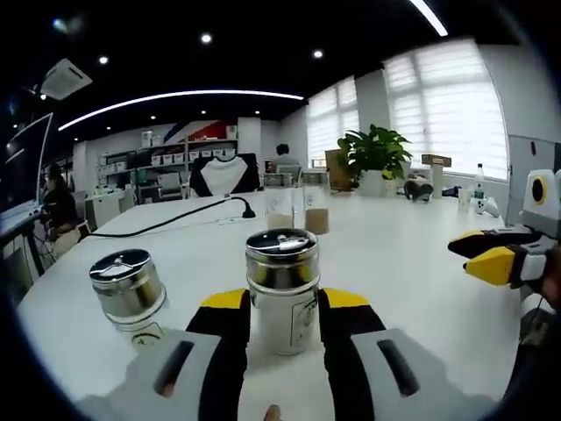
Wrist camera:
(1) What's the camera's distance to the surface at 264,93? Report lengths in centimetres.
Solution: About 331.0 cm
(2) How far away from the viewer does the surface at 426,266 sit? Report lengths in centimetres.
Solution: About 20.3 cm
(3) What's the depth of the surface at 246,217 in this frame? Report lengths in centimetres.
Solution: About 49.5 cm
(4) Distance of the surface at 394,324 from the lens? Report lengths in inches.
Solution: About 4.7 in
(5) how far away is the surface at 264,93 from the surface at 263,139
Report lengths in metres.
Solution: About 1.929 m
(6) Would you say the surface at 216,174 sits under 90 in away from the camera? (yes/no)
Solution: Yes
